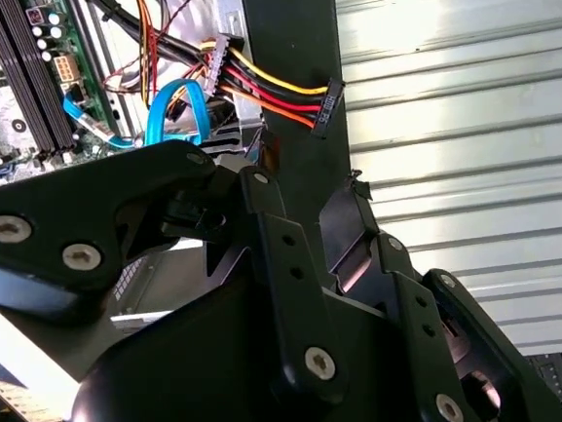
> i need the depth for point column 422, row 310
Give it in cm. No need to be exact.
9
> depth check: point column 372, row 219 beyond point column 247, row 90? Reply YES or NO.
NO
> Now find how far point column 372, row 219 is from the power plug near column 326, row 107. Give it in cm. No need to be exact.
5
> Figure out whether the power plug near column 326, row 107 or point column 78, row 355 is nearer the camera.
point column 78, row 355
> Compute the norm of the vector from point column 78, row 355 to point column 242, row 273. Give it in cm. No need to be exact.
4
